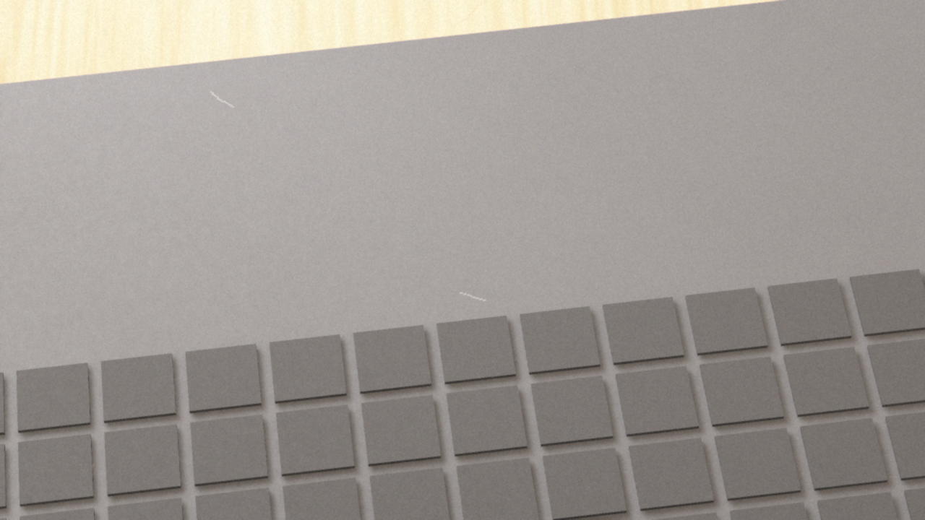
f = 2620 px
Input: The spot at column 791, row 361 — depth in cm?
Output: approximately 58.4 cm
Input: Find the real distance, not the image one, between the spot at column 155, row 312 and the spot at column 791, row 361. Use cm.
Output: approximately 14.5 cm
Input: need distance the spot at column 332, row 143 to the spot at column 639, row 502
Use cm.
Output: approximately 12.2 cm
